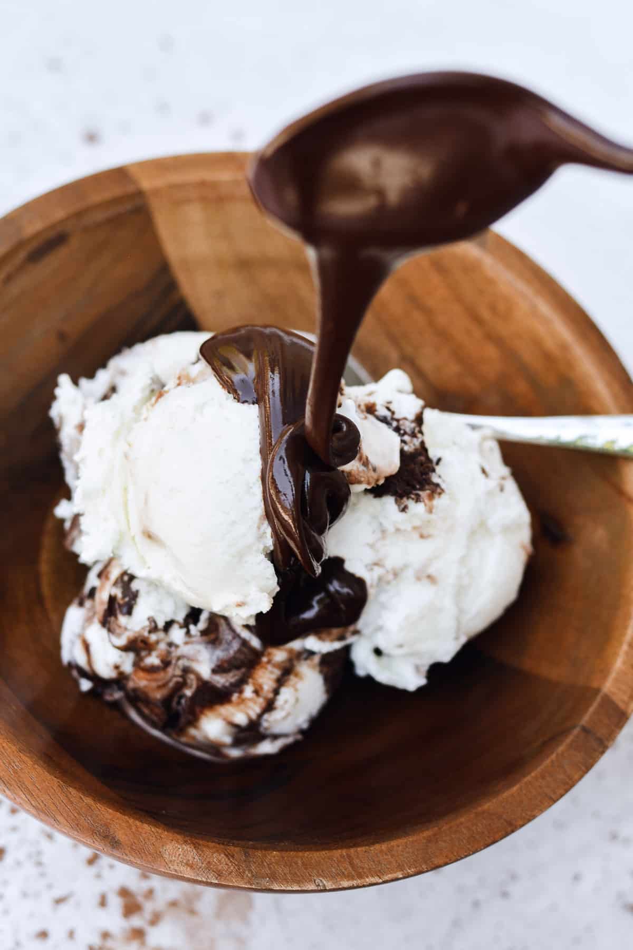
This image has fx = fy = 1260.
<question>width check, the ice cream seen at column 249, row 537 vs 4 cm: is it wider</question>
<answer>Yes</answer>
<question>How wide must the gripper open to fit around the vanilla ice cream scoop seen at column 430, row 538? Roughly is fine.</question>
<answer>To grasp the vanilla ice cream scoop seen at column 430, row 538, the gripper must open about 4 cm.</answer>
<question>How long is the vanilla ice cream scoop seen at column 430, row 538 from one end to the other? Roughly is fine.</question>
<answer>At its longest, the vanilla ice cream scoop seen at column 430, row 538 measures roughly 6 cm.</answer>
